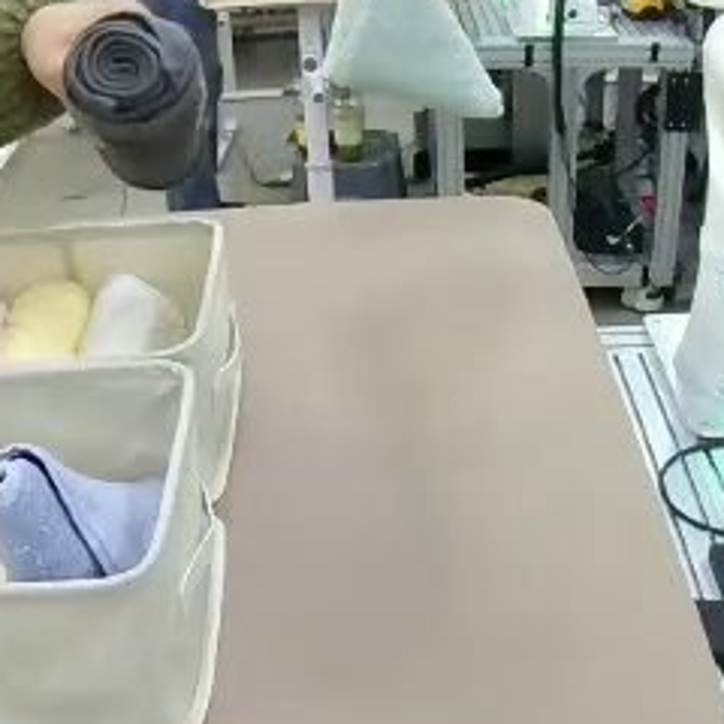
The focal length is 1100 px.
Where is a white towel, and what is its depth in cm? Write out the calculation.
Pixel: (134, 306)
Opposite edges: (92, 315), (179, 315)
Size in pixels = 179 - 92 = 87 px
Actual size: about 7.7 cm
Depth = focal length * actual size / size in pixels = 1100 * 7.7 / 87 = 97.4 cm
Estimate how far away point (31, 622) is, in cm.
55.9
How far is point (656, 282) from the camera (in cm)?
277.2
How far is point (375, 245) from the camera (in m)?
1.132
